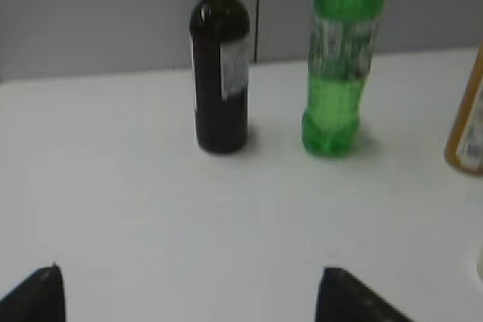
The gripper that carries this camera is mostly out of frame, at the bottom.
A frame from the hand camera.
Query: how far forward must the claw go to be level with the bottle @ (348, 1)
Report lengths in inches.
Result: 15.0 inches
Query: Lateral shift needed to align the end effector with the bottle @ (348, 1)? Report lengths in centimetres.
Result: 15.0 centimetres right
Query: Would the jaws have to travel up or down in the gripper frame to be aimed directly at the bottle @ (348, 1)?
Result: up
